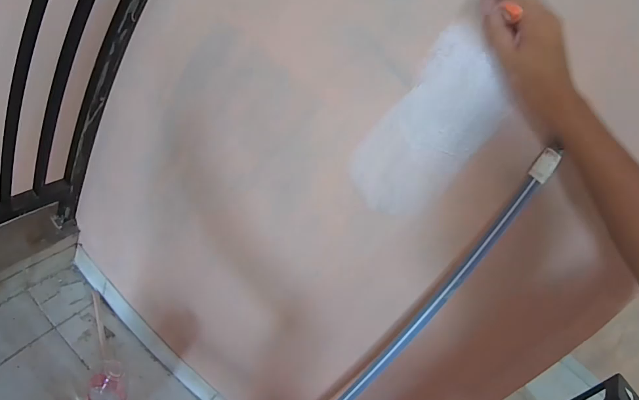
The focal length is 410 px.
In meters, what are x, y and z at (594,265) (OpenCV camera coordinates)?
(0.374, 0.093, 0.455)

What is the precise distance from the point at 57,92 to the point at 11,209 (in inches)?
10.75

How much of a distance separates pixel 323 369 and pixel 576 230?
1.648 ft

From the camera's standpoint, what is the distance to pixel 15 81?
53.0 centimetres

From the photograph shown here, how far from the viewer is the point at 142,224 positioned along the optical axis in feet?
2.62

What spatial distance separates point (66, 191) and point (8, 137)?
0.27m

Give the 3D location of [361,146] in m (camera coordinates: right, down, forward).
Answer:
(0.059, -0.075, 0.566)

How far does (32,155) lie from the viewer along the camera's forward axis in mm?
680

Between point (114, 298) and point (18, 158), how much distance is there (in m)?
0.45

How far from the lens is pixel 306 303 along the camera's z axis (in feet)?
2.24

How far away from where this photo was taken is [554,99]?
32.9 centimetres

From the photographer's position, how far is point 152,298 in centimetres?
85.1

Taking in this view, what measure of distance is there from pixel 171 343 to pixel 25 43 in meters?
0.71

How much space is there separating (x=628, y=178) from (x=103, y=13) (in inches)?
31.96

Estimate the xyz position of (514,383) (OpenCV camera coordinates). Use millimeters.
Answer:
(322, 315, 575)

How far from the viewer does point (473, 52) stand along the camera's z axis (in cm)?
46.1

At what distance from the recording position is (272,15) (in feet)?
1.80

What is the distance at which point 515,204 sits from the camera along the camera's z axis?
46.9cm
